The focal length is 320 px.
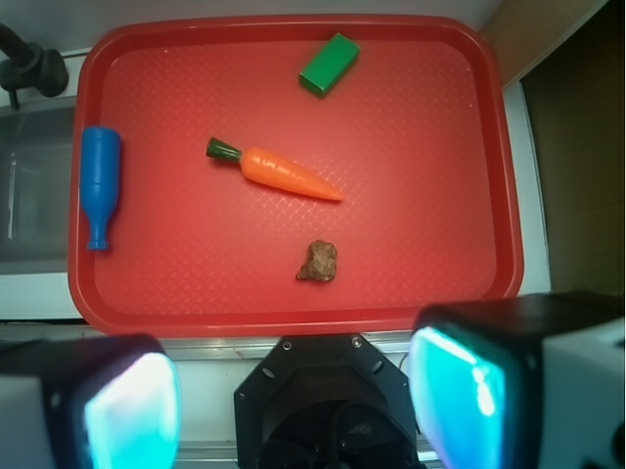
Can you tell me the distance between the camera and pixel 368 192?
1.015ft

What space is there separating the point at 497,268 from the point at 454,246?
1.89 inches

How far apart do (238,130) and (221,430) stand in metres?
0.285

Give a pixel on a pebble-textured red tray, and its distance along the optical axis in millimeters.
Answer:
(410, 244), 305 millimeters

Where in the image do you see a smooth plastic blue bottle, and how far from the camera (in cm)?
[99,184], 28.0 cm

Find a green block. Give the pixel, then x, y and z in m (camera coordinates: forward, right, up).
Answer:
(329,65), at (0.305, 0.031, 0.167)

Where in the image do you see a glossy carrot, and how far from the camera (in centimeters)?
(278, 171), 29.1 centimeters

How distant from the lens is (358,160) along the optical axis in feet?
1.023

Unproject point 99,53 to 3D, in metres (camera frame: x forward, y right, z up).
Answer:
(0.297, -0.195, 0.183)

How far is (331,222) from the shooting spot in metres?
0.305

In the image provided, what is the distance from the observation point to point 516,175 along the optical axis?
12.78 inches

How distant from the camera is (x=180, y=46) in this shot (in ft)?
1.034

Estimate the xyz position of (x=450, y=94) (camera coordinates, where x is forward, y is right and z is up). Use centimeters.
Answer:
(32.2, 15.7, 14.9)

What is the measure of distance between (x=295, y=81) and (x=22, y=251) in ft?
1.065

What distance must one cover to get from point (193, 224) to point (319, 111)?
16.3 cm

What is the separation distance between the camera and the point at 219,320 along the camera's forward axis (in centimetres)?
28.7

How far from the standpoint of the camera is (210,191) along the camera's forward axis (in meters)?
0.306

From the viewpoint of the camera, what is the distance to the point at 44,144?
12.35 inches
